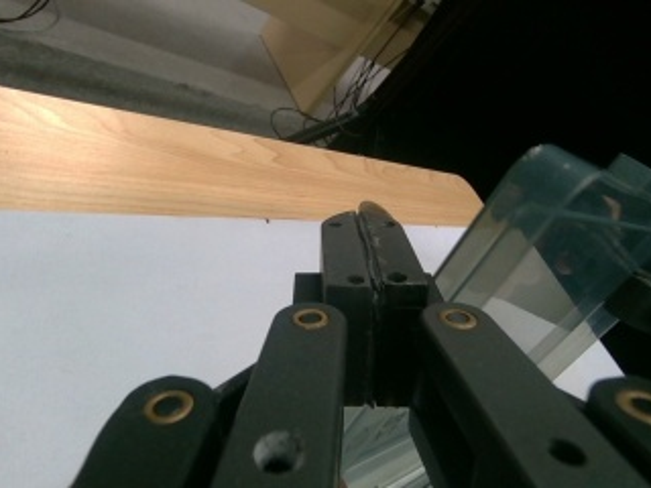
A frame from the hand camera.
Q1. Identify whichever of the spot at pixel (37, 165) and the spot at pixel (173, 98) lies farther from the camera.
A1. spot at pixel (173, 98)

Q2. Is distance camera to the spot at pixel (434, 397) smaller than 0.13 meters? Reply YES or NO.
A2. YES.

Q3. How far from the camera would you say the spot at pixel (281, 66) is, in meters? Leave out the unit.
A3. 2.00

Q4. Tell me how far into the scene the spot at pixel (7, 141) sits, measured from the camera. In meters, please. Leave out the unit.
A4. 0.22

